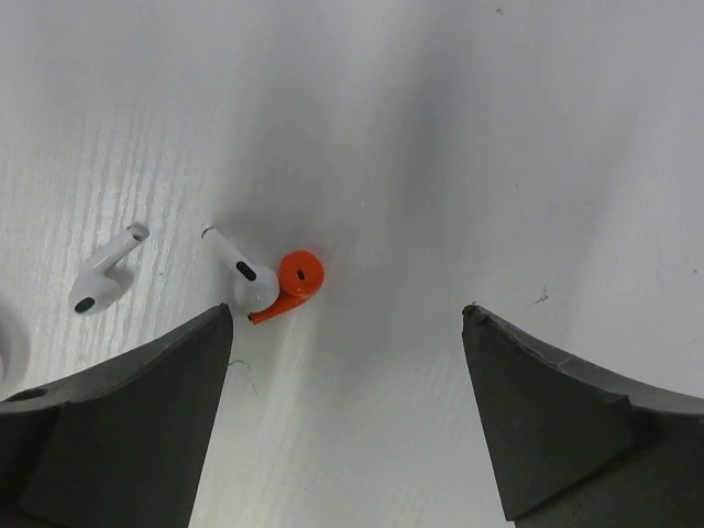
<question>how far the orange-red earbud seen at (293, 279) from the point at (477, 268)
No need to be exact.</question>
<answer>7cm.</answer>
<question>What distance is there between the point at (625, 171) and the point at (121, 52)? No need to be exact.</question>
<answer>19cm.</answer>
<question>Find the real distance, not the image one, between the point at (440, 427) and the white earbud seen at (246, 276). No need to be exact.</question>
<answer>10cm.</answer>
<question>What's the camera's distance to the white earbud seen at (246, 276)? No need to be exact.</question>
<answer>15cm.</answer>
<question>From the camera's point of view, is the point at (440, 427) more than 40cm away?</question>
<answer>No.</answer>
